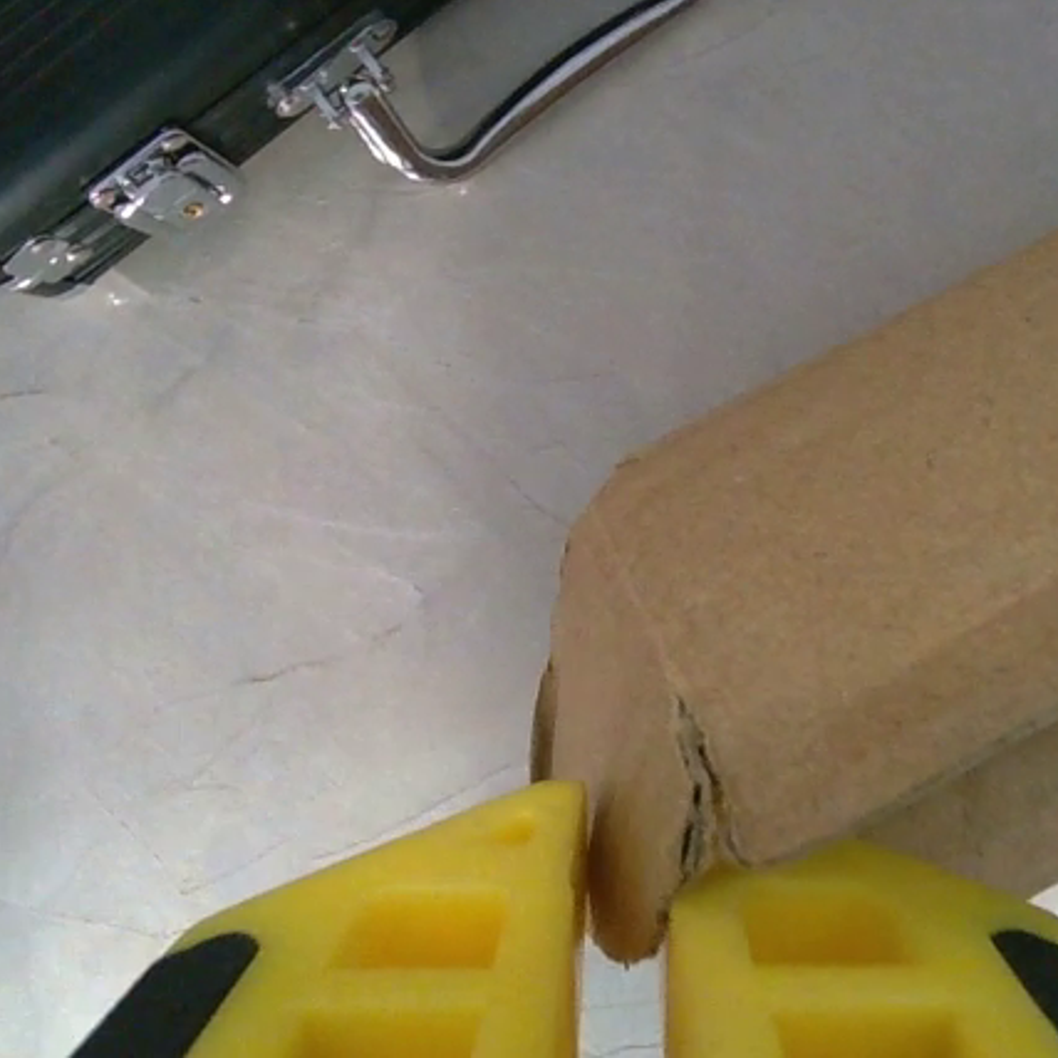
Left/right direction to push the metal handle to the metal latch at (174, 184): left.
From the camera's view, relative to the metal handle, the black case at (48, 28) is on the left.
